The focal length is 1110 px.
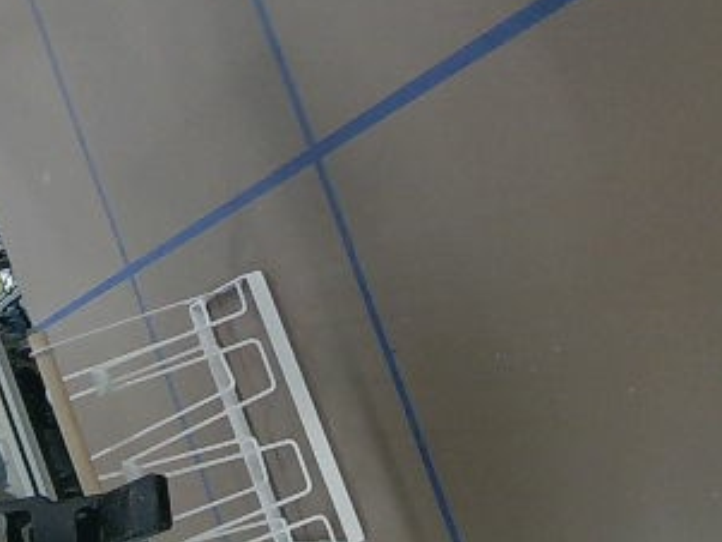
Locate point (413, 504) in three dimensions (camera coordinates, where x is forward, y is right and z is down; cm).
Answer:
(77.4, 3.6, 16.3)

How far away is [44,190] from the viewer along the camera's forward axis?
1232 millimetres

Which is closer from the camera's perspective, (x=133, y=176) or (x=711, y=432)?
(x=711, y=432)

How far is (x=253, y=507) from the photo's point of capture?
99.7cm

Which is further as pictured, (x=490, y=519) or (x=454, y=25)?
(x=490, y=519)

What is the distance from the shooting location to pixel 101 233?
112.3 cm

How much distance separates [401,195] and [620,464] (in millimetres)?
206

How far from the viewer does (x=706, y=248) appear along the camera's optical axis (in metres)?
0.513

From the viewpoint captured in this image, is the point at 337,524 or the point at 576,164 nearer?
the point at 576,164

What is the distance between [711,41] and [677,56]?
18mm

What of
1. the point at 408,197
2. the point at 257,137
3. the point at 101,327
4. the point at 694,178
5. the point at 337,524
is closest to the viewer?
the point at 694,178

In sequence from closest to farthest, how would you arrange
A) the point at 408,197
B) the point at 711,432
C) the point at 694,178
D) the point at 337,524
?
1. the point at 694,178
2. the point at 711,432
3. the point at 408,197
4. the point at 337,524

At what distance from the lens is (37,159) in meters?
1.217

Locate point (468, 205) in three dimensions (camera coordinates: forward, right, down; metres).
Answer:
(0.635, 0.060, -0.037)

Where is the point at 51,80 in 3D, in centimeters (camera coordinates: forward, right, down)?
(111.1, -31.5, -19.5)

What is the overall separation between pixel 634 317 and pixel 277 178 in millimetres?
324

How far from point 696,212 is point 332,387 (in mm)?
372

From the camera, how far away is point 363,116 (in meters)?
0.695

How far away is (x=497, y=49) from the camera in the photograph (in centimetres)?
58.3

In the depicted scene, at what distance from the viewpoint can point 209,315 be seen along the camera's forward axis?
3.138 ft

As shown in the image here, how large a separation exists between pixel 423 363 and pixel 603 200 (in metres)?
0.204

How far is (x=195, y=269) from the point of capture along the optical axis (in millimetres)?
962

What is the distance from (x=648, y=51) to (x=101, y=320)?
2.681 ft
